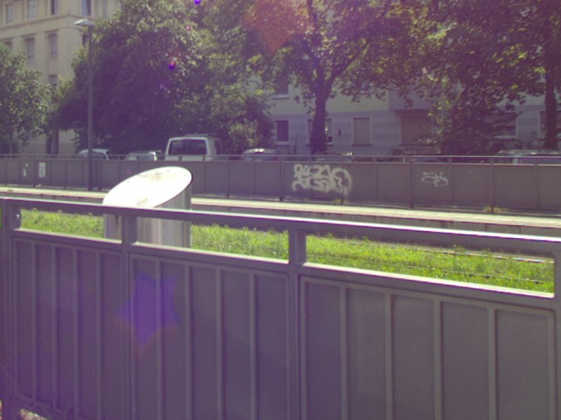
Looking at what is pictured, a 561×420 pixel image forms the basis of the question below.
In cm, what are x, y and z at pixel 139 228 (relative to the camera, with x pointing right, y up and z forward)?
(-249, -33, 1249)

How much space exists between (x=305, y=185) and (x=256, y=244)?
15.1ft

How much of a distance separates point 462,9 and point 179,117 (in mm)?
14730

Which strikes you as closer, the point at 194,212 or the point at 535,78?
the point at 194,212

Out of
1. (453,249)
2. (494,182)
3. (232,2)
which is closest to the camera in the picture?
(453,249)

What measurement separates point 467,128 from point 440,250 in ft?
57.8

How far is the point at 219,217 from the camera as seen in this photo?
13517mm

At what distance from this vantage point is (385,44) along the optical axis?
1087 inches

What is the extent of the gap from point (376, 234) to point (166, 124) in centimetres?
2167

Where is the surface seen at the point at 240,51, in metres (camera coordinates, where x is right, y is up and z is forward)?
(-1.72, 6.58, 30.27)

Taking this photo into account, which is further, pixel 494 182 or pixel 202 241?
pixel 494 182

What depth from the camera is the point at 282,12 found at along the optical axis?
28349 mm

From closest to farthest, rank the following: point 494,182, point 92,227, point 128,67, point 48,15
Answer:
point 92,227
point 494,182
point 128,67
point 48,15

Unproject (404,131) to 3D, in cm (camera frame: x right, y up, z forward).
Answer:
(667, 434, 4158)

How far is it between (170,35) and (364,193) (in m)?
19.2

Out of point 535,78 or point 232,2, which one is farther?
point 232,2

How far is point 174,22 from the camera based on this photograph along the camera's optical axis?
31864mm

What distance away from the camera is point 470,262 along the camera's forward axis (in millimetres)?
9407

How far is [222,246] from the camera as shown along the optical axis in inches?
398

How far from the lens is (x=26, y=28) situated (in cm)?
5815

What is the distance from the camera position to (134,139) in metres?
35.3

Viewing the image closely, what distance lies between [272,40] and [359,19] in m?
3.22

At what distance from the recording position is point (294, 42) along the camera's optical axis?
2658 cm
